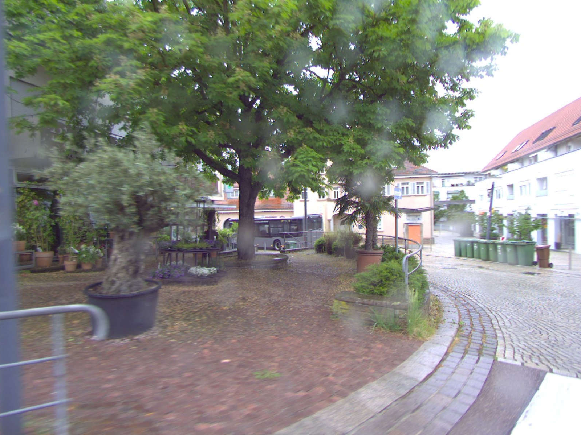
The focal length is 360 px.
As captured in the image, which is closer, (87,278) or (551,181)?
(87,278)

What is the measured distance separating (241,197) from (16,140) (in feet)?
21.7

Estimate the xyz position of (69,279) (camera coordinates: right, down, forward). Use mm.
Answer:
(-4211, 1131, 6734)

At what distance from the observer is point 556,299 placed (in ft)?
26.4

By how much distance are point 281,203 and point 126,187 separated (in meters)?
41.1

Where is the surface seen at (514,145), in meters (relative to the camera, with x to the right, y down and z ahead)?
(28.80, -9.00, 46.67)

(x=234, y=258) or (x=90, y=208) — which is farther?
(x=234, y=258)

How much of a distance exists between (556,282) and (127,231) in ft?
38.6

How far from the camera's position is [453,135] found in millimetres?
8547

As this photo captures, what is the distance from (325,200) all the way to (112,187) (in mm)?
36817

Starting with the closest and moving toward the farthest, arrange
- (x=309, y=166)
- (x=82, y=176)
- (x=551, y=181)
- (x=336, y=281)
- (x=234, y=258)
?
(x=82, y=176) → (x=309, y=166) → (x=336, y=281) → (x=234, y=258) → (x=551, y=181)

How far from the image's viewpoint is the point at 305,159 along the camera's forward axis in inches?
250

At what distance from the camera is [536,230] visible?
3381cm

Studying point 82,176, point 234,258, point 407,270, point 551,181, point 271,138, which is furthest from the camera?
point 551,181

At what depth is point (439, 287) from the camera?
30.9 feet

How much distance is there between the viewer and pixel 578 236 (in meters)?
26.2

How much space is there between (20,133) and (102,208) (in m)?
8.53

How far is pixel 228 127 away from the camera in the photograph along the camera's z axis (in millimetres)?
7453

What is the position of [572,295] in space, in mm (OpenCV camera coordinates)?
(6720, 1799, 8612)

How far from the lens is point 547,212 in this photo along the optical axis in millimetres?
30943

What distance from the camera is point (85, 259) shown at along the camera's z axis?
901cm

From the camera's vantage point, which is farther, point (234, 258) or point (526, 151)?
point (526, 151)

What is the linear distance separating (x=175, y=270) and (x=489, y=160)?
2215 inches
